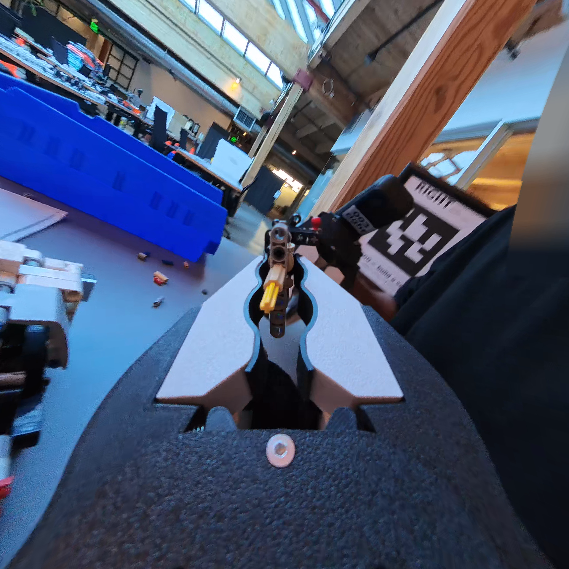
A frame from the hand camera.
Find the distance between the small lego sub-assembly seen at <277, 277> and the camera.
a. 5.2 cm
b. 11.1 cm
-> b
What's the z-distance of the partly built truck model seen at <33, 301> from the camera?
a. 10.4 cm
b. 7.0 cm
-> a
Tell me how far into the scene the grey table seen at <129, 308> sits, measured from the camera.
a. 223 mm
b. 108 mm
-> a
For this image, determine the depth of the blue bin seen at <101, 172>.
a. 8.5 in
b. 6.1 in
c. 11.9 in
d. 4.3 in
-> c
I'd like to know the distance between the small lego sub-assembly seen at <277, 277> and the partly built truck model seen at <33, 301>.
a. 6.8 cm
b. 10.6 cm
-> b
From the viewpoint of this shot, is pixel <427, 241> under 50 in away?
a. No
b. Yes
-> b
